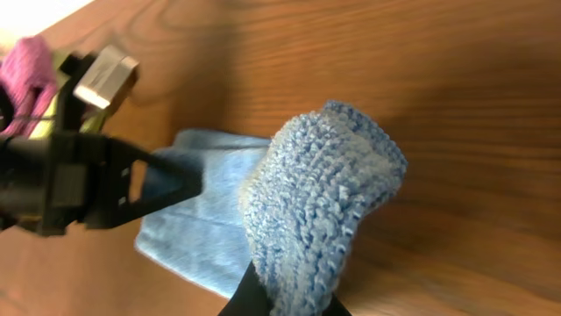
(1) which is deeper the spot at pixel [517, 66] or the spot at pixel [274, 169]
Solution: That would be the spot at pixel [517, 66].
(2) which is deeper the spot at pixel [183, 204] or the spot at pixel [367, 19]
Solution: That would be the spot at pixel [183, 204].
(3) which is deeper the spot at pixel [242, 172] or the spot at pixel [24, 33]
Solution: That would be the spot at pixel [24, 33].
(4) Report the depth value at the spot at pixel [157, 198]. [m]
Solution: 0.224 metres from the camera.
